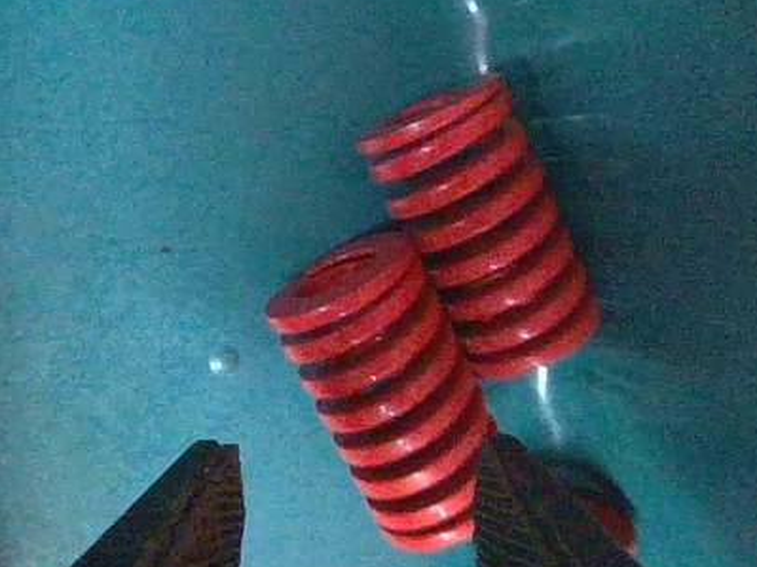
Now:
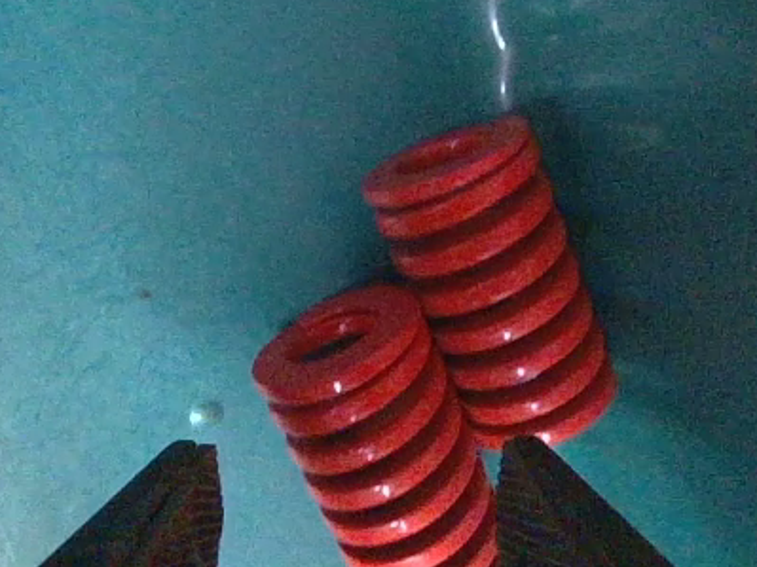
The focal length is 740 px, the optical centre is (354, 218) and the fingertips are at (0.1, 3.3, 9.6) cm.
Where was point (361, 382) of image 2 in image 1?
[361, 305]
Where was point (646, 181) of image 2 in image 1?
[610, 130]
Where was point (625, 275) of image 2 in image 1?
[598, 212]
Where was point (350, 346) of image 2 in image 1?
[351, 286]
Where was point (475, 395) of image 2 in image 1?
[467, 325]
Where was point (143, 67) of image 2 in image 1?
[154, 46]
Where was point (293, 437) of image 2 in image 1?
[304, 366]
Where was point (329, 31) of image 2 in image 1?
[320, 7]
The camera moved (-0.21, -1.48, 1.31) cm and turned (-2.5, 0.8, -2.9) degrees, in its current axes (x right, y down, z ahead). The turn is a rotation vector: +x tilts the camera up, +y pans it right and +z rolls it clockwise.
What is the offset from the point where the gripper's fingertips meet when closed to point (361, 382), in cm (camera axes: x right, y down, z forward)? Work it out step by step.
Same point in image 1: (361, 305)
Lens distortion: small
Corrected for the turn = (361, 305) rotated by (2.5, -0.8, 2.9) degrees = (347, 272)
Disparity in y = 272 - 382 = -110 px
Pixels from centre = 272 - 218 = 54 px
Depth = (focal length * move down - pixels from centre * move ahead) / disparity = (740 * (-1.48) - 54 * 1.31) / (-110) = (-1095.2 - 70.74) / (-110) = -1165.94 / (-110) = 10.6 cm
Right of the camera = (x - centre x) * depth / focal length = (361 - 354) * 10.6 / 740 = 0.1 cm
Down from the camera = (y - centre y) * depth / focal length = (382 - 218) * 10.6 / 740 = 2.3 cm
From the fingertips = (right, down, depth) - fingertips = (0.1, 2.3, 10.6) - (0.1, 3.3, 9.6) = (0.0, -1.0, 1.0) cm
Between the fingers? maybe
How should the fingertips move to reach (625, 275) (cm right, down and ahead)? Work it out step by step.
Same point in image 1: (598, 212)
Lens distortion: small
Corrected for the turn = (598, 212) rotated by (2.5, -0.8, 2.9) degrees = (588, 192)
Disparity in y = 192 - 275 = -83 px
Pixels from centre = 192 - 218 = -26 px
Depth = (focal length * move down - pixels from centre * move ahead) / disparity = (740 * (-1.48) - (-26) * 1.31) / (-83) = (-1095.2 - (-34.06)) / (-83) = -1061.14 / (-83) = 12.8 cm
Right of the camera = (x - centre x) * depth / focal length = (625 - 354) * 12.8 / 740 = 4.7 cm
Down from the camera = (y - centre y) * depth / focal length = (275 - 218) * 12.8 / 740 = 1.0 cm
From the fingertips = (right, down, depth) - fingertips = (4.7, 1.0, 12.8) - (0.1, 3.3, 9.6) = (4.6, -2.3, 3.2) cm
Between the fingers? no
